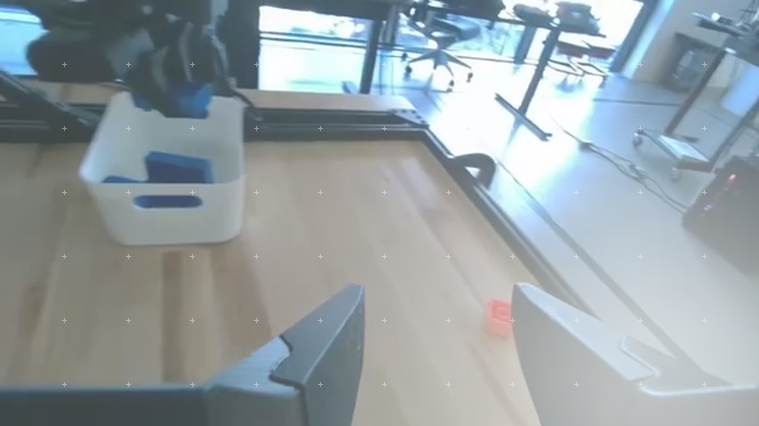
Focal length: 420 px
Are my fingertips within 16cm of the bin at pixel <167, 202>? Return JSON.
{"value": false}
